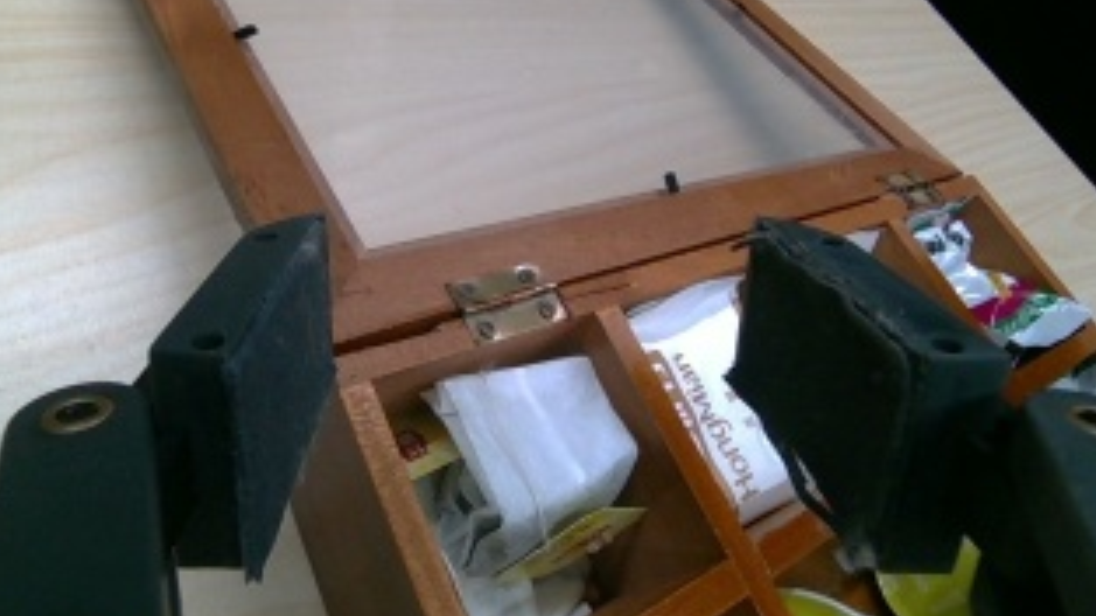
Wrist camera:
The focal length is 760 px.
If the white teabag @ <544, 442> and the lid @ <355, 22> swapped places, would the white teabag @ <544, 442> look smaller to the camera afterward?
(a) no
(b) yes
Answer: b
Which of the lid @ <355, 22> or the white teabag @ <544, 442> has the larger y coordinate if y increases downward in the image?
(a) the white teabag
(b) the lid
Answer: a
If a robot misplaced the white teabag @ <544, 442> onto the lid @ <355, 22>'s location, which direction in the image fixes it, left or right?
(a) left
(b) right
Answer: b
If the arm was aimed at the white teabag @ <544, 442> but stopped at the lid @ <355, 22>, on which side of its target did it miss, right or left?
(a) left
(b) right
Answer: a
If you read the image row by row starting at the top edge, which of the lid @ <355, 22> or the white teabag @ <544, 442> comes up first?
(a) the white teabag
(b) the lid
Answer: b
